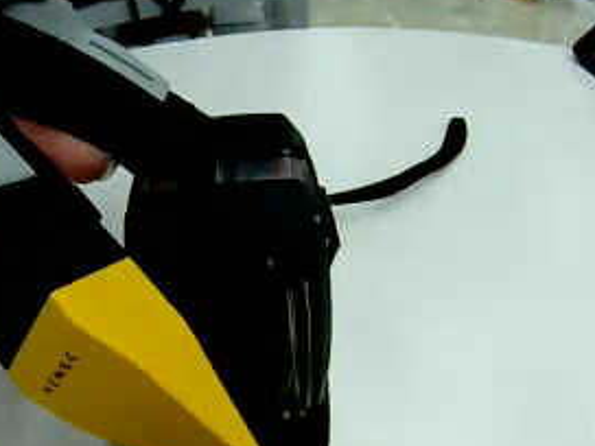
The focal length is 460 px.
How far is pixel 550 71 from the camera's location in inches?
14.66

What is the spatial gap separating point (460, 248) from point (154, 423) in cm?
16.2

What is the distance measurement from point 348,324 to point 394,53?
0.925 feet

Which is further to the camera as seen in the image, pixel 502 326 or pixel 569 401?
pixel 502 326

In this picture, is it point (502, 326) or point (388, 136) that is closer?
point (502, 326)

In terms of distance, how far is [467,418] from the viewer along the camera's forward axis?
0.140m

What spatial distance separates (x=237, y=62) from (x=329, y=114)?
0.387 ft

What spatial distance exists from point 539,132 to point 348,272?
0.191 metres

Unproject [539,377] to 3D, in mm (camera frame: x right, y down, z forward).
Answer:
(92, 55, 150)

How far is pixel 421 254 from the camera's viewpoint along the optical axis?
0.646 ft

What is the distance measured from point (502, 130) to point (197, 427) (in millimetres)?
275

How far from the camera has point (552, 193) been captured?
232 mm

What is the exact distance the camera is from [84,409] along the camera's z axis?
70mm

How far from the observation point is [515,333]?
0.543 feet

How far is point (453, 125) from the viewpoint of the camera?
266mm

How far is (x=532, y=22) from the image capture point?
2.824 meters

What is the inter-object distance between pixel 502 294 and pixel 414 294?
39mm

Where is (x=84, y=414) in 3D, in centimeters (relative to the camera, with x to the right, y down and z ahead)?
(-3.7, 3.4, 7.0)

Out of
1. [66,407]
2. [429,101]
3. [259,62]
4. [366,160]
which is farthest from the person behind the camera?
[259,62]

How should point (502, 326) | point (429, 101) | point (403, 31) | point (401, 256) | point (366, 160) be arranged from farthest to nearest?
point (403, 31) > point (429, 101) > point (366, 160) > point (401, 256) > point (502, 326)

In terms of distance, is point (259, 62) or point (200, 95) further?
point (259, 62)

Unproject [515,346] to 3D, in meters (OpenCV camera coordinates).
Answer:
(0.085, 0.046, 0.161)

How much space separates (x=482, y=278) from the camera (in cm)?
18.7
